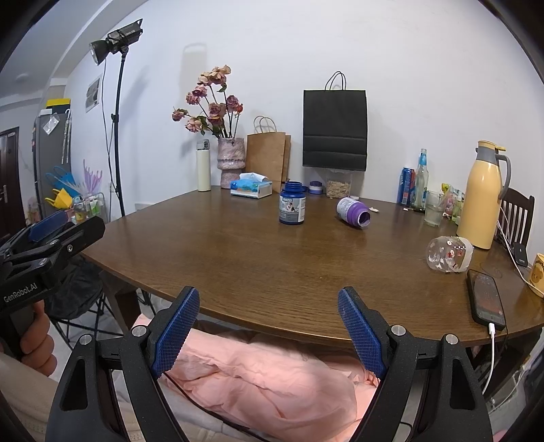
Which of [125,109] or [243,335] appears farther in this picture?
[125,109]

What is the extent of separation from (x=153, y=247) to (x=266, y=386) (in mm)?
328

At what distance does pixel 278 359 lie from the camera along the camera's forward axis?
0.733ft

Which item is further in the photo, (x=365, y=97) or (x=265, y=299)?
(x=365, y=97)

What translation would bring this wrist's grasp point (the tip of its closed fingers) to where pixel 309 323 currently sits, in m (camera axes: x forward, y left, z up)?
(0.085, -0.044, -0.066)

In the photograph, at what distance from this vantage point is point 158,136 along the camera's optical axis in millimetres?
1092

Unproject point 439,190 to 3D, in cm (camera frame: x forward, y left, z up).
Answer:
(71.7, -79.3, 18.9)

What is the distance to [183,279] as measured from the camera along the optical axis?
28.5 centimetres

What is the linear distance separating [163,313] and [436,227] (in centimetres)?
73.5

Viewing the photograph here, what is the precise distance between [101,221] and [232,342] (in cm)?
22.6

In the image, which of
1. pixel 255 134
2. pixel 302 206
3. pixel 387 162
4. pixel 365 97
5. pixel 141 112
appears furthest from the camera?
pixel 141 112

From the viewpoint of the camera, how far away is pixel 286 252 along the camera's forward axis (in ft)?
1.222

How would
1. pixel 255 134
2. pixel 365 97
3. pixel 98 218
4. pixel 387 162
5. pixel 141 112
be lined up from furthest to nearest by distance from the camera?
pixel 141 112
pixel 255 134
pixel 387 162
pixel 365 97
pixel 98 218

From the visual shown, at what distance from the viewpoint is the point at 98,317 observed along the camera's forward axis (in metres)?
0.963

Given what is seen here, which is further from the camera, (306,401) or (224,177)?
(224,177)

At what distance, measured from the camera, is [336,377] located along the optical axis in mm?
194

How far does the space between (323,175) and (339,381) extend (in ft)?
2.736

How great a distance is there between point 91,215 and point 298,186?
1.823m

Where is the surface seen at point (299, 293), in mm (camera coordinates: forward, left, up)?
(265, -41, -82)

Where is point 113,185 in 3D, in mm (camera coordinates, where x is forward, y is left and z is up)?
(1339, 1268, 372)

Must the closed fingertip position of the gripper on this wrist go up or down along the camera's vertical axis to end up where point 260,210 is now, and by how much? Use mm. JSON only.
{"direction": "up", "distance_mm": 98}

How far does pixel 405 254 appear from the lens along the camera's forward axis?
1.180 ft

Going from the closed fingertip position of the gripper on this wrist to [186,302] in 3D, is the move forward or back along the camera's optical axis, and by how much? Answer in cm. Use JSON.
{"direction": "back", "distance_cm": 3.8}

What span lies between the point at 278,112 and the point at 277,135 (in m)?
0.138

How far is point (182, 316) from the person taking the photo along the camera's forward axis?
85 millimetres

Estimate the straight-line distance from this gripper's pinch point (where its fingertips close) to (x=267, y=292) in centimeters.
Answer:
14.3

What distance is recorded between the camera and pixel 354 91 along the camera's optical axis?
1.979 feet
